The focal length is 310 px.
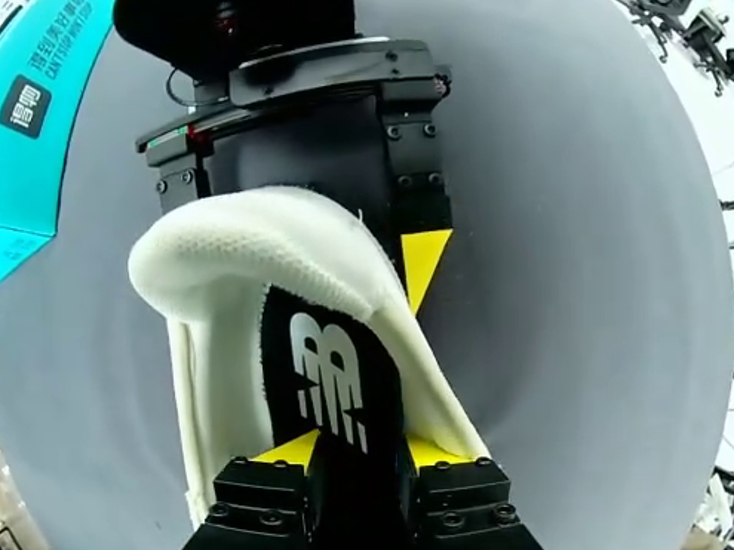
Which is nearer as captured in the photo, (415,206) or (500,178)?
(415,206)

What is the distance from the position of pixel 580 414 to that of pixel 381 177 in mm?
191

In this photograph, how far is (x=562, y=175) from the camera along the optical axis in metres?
0.167

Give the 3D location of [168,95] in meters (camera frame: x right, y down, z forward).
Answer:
(-0.146, -0.141, 0.172)

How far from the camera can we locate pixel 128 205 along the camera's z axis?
165 millimetres

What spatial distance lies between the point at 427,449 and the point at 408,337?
0.041 m

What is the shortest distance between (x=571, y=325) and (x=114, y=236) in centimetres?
30.1

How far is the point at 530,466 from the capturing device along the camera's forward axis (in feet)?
0.494

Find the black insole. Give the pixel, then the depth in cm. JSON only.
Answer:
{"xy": [338, 372], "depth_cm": 11.4}

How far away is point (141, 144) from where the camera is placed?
0.353 ft

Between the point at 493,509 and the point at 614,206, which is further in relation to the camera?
the point at 614,206

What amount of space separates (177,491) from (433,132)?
0.258 meters

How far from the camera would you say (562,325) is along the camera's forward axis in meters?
0.159

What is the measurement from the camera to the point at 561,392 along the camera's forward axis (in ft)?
0.508

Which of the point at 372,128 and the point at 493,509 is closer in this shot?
the point at 493,509

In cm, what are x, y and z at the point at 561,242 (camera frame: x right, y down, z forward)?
(11.7, -2.3, 16.3)

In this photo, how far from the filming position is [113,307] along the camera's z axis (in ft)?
0.521

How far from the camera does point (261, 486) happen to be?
0.215ft
